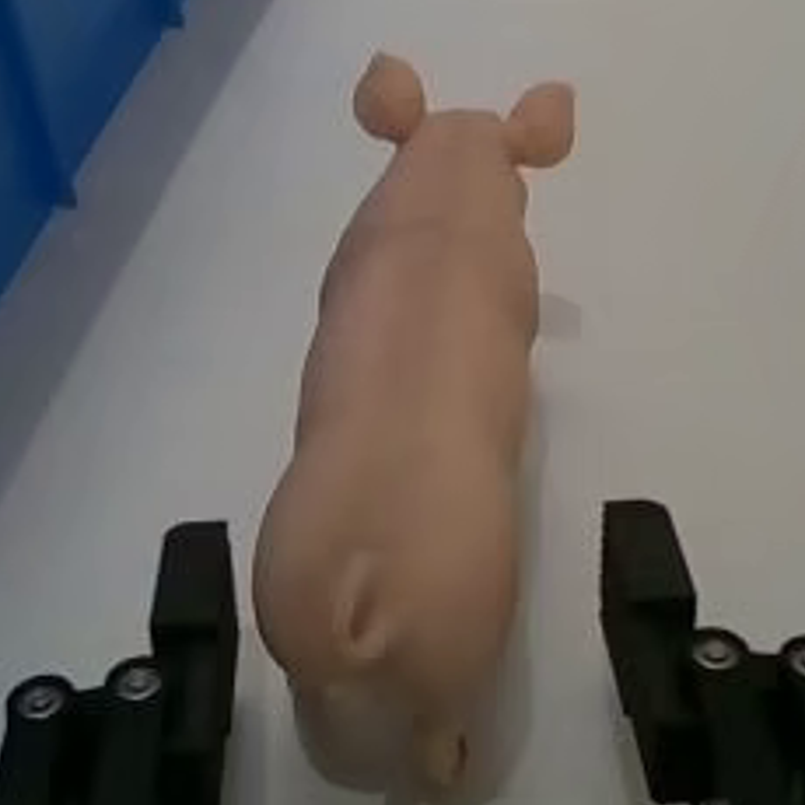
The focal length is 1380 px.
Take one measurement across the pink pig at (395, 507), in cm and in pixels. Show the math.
Actual size ≈ 8.9 cm
Opposite edges: (357, 788), (449, 111)
Apparent size = √((449 - 357)² + (788 - 111)²) = 683 px
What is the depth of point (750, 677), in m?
0.144
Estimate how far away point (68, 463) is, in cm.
20.6
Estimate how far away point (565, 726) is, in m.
0.182
